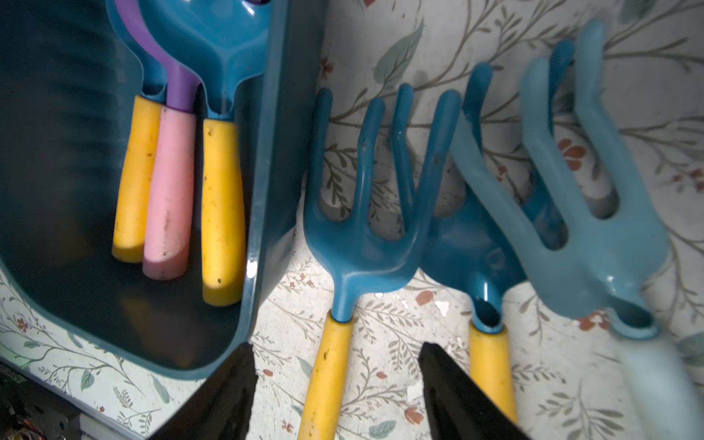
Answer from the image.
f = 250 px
In a mirror-image copy of this photo, is the yellow handle located at (326, 388) to the left or right of the pink handle located at (167, 240)? left
After rotating the frame by 180°, which direction from the yellow handle located at (326, 388), right or left, would you look to find the pink handle located at (167, 240)? right
Which of the yellow handle located at (326, 388) or the pink handle located at (167, 240) sits with a smaller gap to the image's upper border? the pink handle
If y increases upward from the bottom of the image, is the y of the yellow handle located at (326, 388) minus the y of the pink handle located at (167, 240) positive or negative? negative
